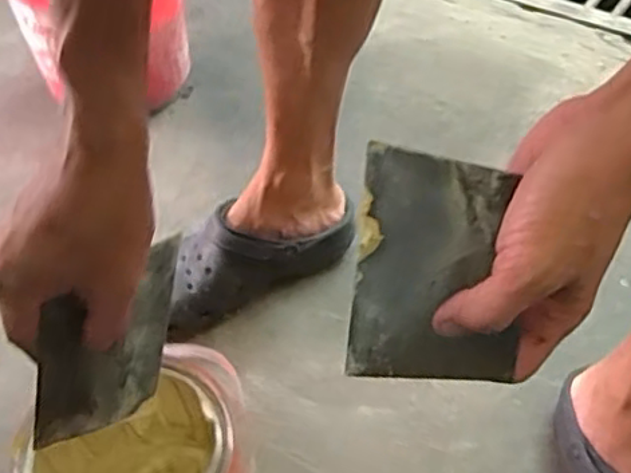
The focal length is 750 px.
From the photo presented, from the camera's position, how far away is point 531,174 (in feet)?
1.115

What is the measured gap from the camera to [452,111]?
103.6cm

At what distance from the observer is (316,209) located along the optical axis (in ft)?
2.661

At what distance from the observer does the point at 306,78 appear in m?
0.682

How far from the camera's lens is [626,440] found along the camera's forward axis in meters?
0.604

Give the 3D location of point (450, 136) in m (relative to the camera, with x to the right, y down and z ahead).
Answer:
(0.180, -0.132, 1.002)

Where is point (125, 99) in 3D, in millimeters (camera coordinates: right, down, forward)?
(-95, -68, 384)

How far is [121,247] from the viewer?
0.397 m

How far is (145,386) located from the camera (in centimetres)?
52.2

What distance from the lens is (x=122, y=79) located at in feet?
1.250

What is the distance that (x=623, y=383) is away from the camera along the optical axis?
1.995 feet

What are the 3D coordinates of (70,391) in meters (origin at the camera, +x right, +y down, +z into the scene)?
(-0.152, 0.097, 0.468)
